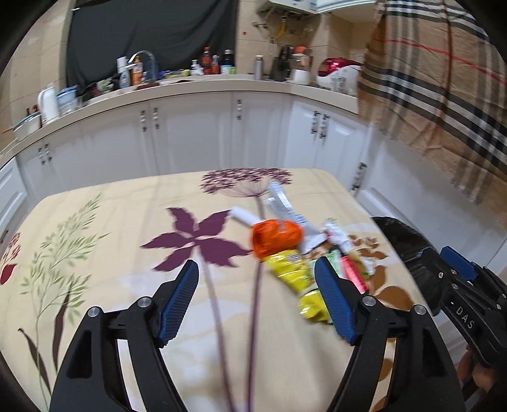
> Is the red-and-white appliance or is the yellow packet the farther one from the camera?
the red-and-white appliance
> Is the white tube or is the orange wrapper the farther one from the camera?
the white tube
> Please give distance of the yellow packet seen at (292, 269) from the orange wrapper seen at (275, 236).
roughly 3.8 cm
